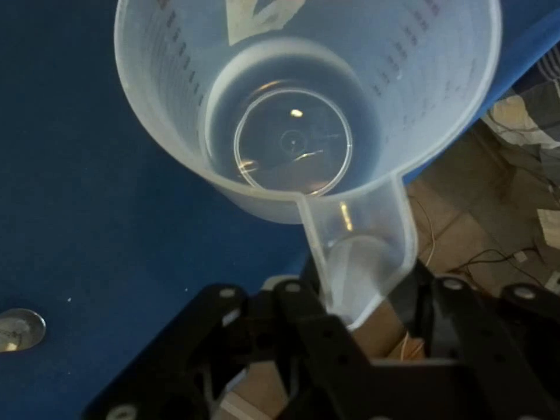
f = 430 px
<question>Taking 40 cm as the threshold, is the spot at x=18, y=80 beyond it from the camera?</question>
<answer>No</answer>
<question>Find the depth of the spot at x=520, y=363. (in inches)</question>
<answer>Around 3.3 in</answer>
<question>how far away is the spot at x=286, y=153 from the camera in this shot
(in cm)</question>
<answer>Around 25.6 cm</answer>
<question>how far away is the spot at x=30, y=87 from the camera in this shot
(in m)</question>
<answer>Around 0.283 m</answer>
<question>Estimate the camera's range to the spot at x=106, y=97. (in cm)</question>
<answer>Around 29.2 cm</answer>
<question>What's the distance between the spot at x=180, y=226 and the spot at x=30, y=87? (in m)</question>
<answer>Around 0.135 m</answer>
